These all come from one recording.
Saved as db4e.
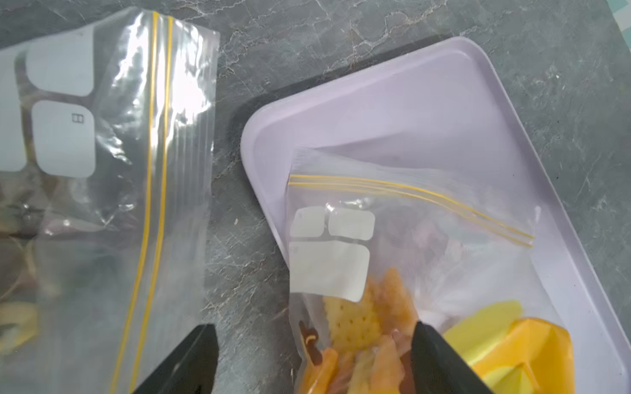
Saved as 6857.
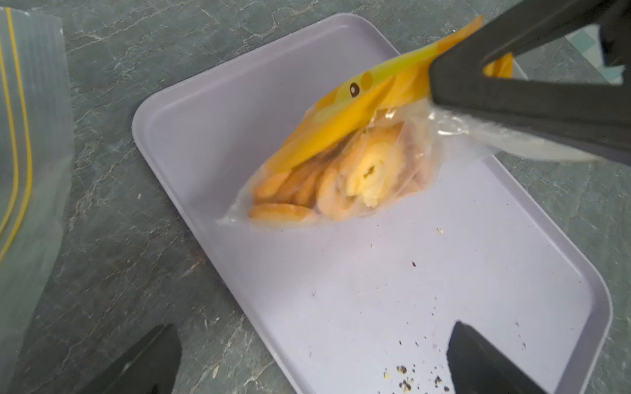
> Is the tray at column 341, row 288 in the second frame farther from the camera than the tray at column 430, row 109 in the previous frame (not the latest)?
no
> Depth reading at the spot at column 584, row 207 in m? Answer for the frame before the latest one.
0.325
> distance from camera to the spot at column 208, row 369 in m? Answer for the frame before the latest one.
0.098
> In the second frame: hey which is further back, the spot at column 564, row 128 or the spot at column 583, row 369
spot at column 583, row 369
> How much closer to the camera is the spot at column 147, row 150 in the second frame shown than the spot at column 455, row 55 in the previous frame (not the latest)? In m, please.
0.069
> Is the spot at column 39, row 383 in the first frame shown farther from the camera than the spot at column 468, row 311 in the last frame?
no
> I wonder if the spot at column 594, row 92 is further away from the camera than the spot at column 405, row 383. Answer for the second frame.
no
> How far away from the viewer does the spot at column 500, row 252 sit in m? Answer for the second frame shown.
0.270
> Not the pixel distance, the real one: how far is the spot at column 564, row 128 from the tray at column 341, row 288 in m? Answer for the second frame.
0.171
